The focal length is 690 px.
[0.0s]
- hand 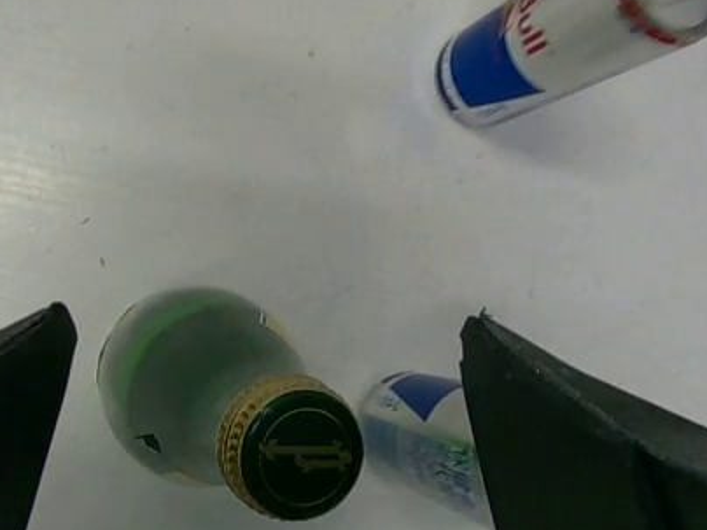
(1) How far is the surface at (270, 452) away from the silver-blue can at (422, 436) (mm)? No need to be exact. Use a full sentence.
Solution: The real-world distance between the surface at (270, 452) and the silver-blue can at (422, 436) is approximately 158 mm.
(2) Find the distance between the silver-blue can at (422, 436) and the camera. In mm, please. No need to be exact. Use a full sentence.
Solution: The distance from the camera to the silver-blue can at (422, 436) is 277 mm.
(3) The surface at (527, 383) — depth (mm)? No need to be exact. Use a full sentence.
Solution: The surface at (527, 383) has a depth from the camera of 112 mm.
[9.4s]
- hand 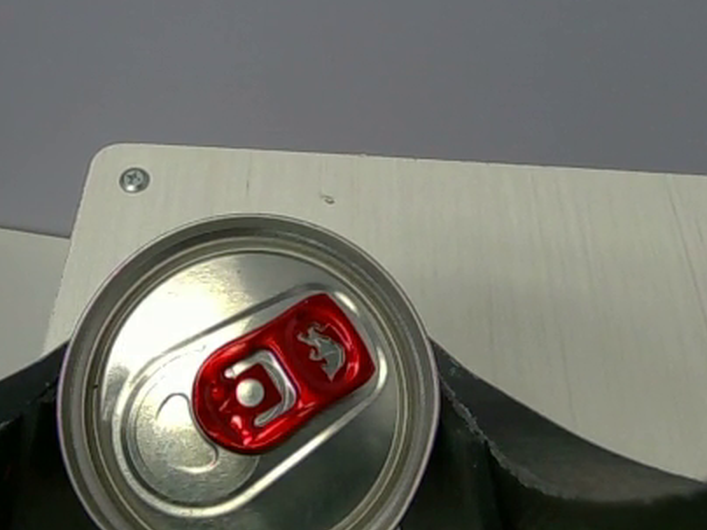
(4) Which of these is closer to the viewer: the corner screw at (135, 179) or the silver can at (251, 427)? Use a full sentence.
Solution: In the comparison between the corner screw at (135, 179) and the silver can at (251, 427), the closer to the camera is the silver can.
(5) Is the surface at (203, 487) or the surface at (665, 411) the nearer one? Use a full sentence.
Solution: Out of the surface at (203, 487) and the surface at (665, 411), closest to the camera is the surface at (203, 487).
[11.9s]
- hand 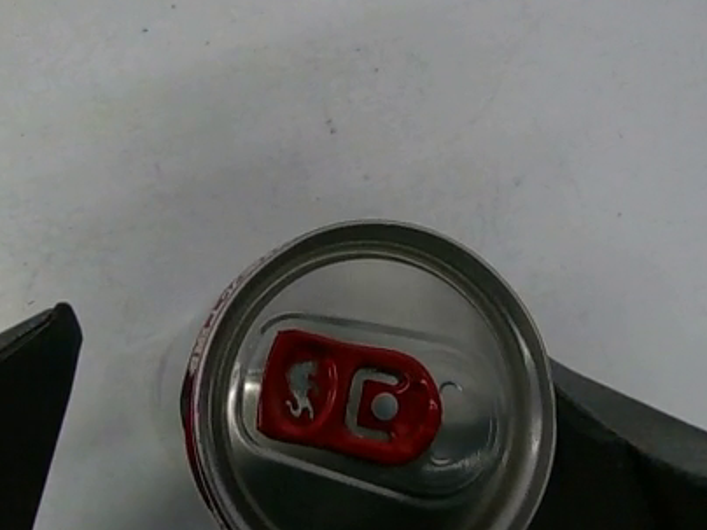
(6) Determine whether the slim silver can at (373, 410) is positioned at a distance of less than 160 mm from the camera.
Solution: yes
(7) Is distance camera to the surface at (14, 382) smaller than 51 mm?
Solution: no
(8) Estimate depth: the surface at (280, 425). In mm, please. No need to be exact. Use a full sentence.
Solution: The estimated depth of the surface at (280, 425) from the camera is 89 mm.
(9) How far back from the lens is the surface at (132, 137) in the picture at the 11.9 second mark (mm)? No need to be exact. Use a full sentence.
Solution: The range from the camera to the surface at (132, 137) in the picture at the 11.9 second mark is 219 mm.
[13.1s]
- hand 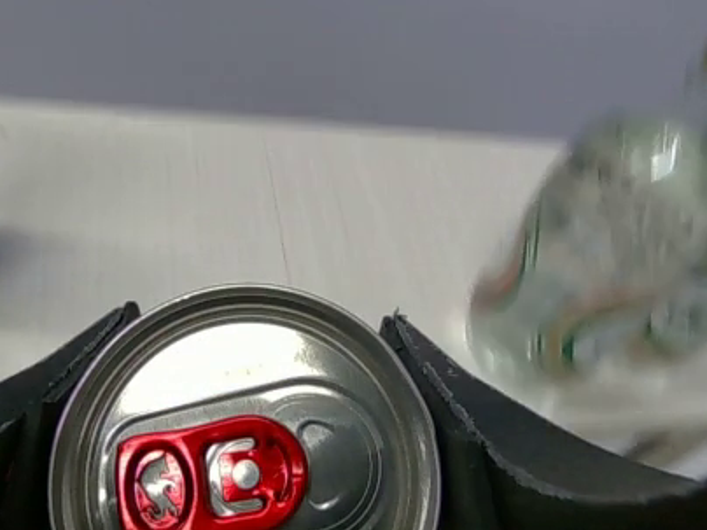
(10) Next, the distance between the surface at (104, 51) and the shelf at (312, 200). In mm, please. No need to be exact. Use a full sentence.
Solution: distance from the surface at (104, 51) to the shelf at (312, 200) is roughly 231 mm
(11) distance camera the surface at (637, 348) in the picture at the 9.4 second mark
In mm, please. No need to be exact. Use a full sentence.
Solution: Looking through the camera, the surface at (637, 348) in the picture at the 9.4 second mark is about 255 mm away.
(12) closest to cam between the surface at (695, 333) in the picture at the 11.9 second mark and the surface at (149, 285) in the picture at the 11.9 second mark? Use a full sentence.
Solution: Weighing the surface at (695, 333) in the picture at the 11.9 second mark against the surface at (149, 285) in the picture at the 11.9 second mark for camera distance, the nearer is the surface at (149, 285) in the picture at the 11.9 second mark.
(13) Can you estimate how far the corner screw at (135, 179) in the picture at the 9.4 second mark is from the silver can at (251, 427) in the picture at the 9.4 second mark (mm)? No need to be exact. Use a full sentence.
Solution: The distance separating the silver can at (251, 427) in the picture at the 9.4 second mark and the corner screw at (135, 179) in the picture at the 9.4 second mark is roughly 192 mm.
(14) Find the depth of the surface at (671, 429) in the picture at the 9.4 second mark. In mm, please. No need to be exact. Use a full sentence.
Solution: The surface at (671, 429) in the picture at the 9.4 second mark appears at a camera distance of 241 mm.
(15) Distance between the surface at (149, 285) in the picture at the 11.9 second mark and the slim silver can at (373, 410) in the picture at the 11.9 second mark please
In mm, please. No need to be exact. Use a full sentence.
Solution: As the crow flies, the surface at (149, 285) in the picture at the 11.9 second mark to the slim silver can at (373, 410) in the picture at the 11.9 second mark is 138 mm.
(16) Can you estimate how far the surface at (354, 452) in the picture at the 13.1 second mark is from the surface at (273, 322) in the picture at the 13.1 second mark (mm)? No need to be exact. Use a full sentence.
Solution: Taking depth into account, the surface at (273, 322) in the picture at the 13.1 second mark and the surface at (354, 452) in the picture at the 13.1 second mark are 21 mm apart.
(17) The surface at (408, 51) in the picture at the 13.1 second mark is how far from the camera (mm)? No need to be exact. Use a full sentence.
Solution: The camera depth at the surface at (408, 51) in the picture at the 13.1 second mark is 515 mm.
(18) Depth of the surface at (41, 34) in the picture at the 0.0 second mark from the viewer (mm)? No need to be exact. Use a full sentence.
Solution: The depth of the surface at (41, 34) in the picture at the 0.0 second mark is 287 mm.
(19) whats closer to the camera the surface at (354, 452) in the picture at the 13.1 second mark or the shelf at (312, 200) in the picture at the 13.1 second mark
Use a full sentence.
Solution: Looking at the surface at (354, 452) in the picture at the 13.1 second mark and the shelf at (312, 200) in the picture at the 13.1 second mark, what sits nearer the lens is the surface at (354, 452) in the picture at the 13.1 second mark.
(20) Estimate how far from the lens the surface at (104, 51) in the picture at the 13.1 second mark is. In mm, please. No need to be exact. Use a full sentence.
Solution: Relative to the camera, the surface at (104, 51) in the picture at the 13.1 second mark sits at a depth of 485 mm.
